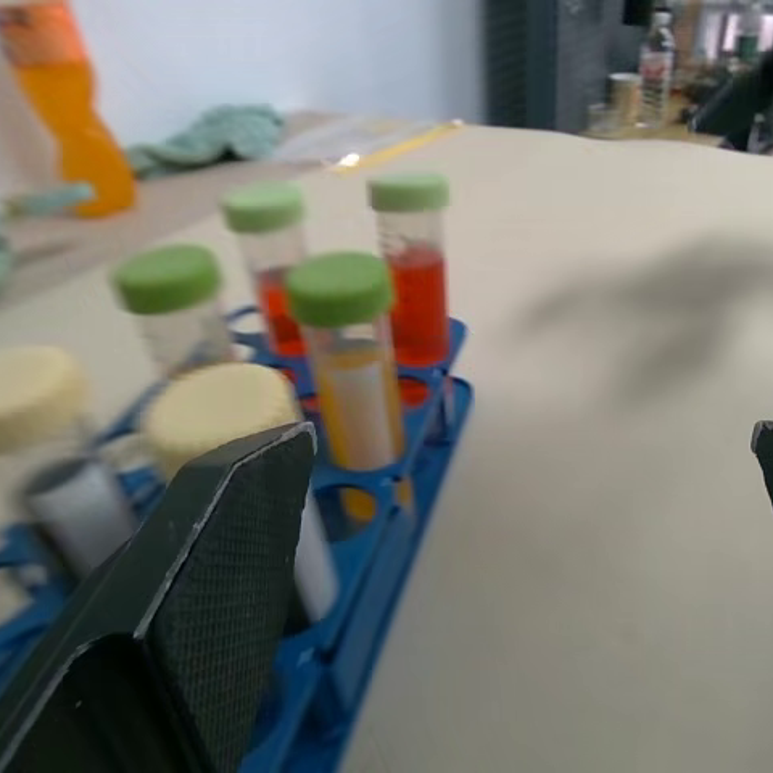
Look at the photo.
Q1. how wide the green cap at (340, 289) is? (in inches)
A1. 1.2 inches

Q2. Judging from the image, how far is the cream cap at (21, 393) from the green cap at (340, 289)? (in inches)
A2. 3.4 inches

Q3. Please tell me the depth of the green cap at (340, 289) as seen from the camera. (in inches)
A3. 7.3 inches

